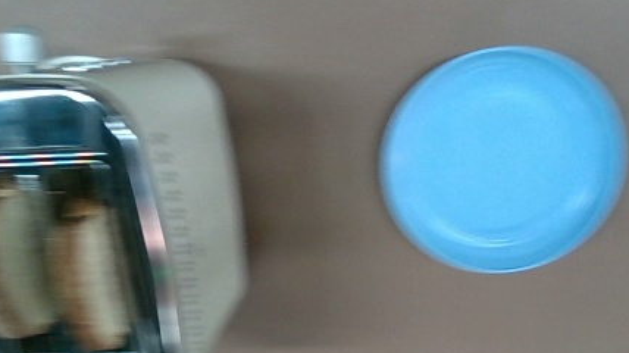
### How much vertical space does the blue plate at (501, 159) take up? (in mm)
19

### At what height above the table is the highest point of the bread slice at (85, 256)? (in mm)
206

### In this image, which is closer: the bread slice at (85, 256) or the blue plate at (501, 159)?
bread slice

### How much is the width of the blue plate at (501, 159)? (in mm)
208

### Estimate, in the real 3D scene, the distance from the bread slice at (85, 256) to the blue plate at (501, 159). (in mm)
340

